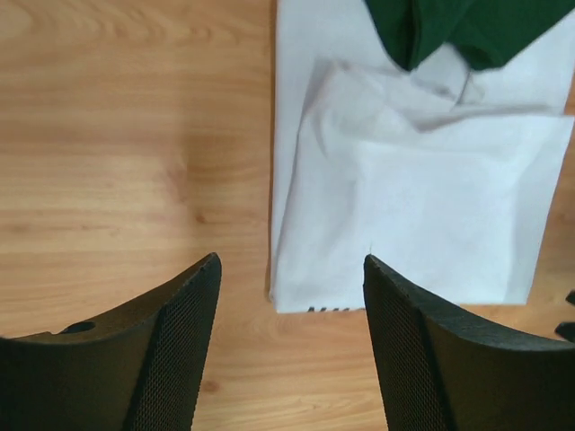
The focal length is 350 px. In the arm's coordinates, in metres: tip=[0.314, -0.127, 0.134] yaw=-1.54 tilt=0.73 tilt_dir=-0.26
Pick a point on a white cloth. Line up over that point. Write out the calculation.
White cloth: at (354, 175)
Going straight down, the gripper lands at: (252, 218)
Gap right in the image ≈ 0.081 m
Gap up in the image ≈ 0.033 m
Image right, in the arm's axes = (cos(yaw), sin(yaw)) = (cos(-1.54), sin(-1.54)) = (0.031, -1.000)
Image up, in the arm's axes = (-sin(yaw), cos(yaw)) = (1.000, 0.031)
Move = gap right * image right + gap up * image up = 0.081 * (0.031, -1.000) + 0.033 * (1.000, 0.031) = (0.036, -0.080) m
Goal = tip + move = (0.314, -0.127) + (0.036, -0.080) = (0.350, -0.207) m
Length of the move = sqrt(0.036^2 + (-0.080)^2) = 0.088 m
Lined up to begin with (within 0.02 m)? 0.088 >= 0.02, so no
